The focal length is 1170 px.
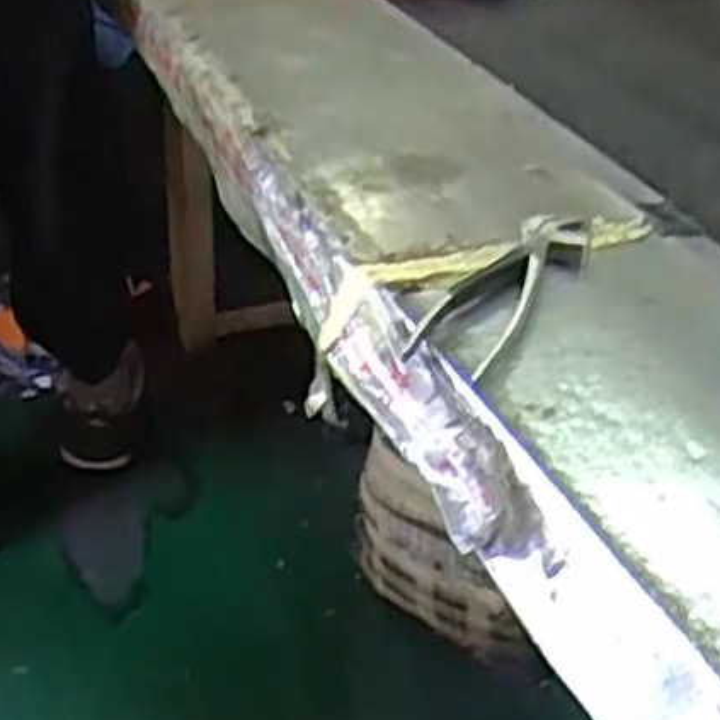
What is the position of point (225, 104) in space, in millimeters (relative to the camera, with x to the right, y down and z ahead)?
(-99, -188, 865)

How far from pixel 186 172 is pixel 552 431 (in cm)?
118.6

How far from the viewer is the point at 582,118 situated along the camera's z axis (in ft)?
3.235

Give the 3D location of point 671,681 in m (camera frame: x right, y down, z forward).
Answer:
(0.116, 0.120, 0.436)

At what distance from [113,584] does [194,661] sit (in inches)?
5.62

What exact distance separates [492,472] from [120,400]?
3.349 feet

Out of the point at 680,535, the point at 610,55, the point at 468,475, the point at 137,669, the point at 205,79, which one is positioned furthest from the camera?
the point at 137,669

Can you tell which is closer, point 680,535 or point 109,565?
point 680,535

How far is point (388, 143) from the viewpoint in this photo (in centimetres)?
83.2

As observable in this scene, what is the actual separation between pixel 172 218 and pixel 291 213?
95.2cm

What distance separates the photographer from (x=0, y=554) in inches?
55.21

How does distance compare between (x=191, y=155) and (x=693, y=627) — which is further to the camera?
(x=191, y=155)

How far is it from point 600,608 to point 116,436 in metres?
1.085

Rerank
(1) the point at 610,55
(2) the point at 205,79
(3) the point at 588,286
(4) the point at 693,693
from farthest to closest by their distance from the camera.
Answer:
(1) the point at 610,55 > (2) the point at 205,79 > (3) the point at 588,286 > (4) the point at 693,693

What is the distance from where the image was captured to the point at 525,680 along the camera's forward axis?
4.336 ft

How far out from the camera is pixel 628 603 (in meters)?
0.473

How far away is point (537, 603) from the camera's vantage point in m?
0.501

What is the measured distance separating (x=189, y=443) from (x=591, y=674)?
1.132 metres

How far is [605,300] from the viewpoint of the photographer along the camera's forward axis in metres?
0.670

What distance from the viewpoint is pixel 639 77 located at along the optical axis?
112.2cm

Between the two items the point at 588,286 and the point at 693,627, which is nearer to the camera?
the point at 693,627

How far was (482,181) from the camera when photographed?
80.6cm

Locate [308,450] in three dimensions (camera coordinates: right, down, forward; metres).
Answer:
(-0.069, 0.121, 1.572)
